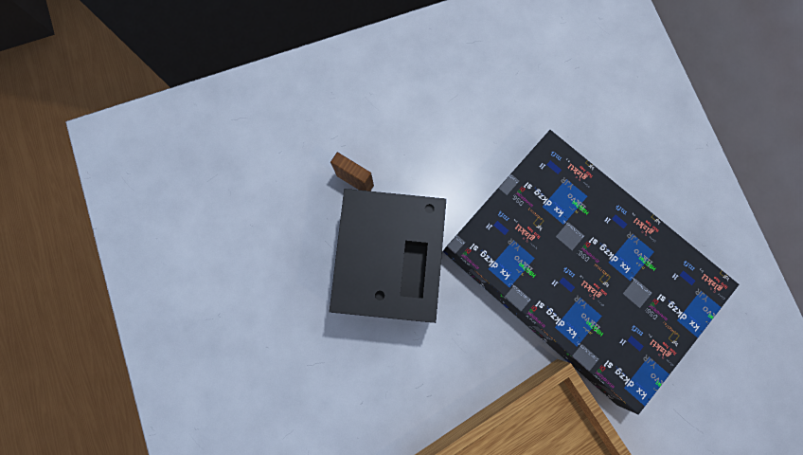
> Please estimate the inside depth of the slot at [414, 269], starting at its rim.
approx. 0.028 meters
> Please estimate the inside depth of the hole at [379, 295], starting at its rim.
approx. 0.011 meters
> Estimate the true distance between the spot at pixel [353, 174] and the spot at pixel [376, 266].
approx. 0.096 meters
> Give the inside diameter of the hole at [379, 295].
approx. 0.008 meters
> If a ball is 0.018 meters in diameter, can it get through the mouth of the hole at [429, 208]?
nope
